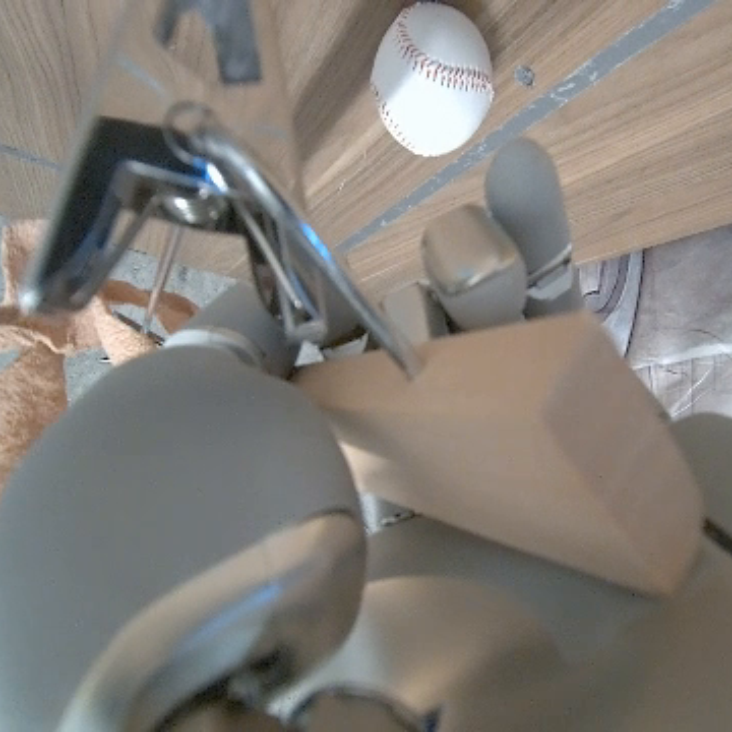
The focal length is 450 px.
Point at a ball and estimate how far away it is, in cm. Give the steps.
Pixel: (434, 76)
Edges: (377, 94), (490, 61)
Size in the image = sqrt((490 - 377)^2 + (94 - 61)^2) = 118 px
True size ≈ 6.6 cm
Distance from the camera = focal length * true size / size in the image = 450 * 6.6 / 118 = 25.2 cm
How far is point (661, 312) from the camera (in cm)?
52.8
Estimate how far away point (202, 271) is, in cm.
77.9
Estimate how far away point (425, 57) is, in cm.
24.2
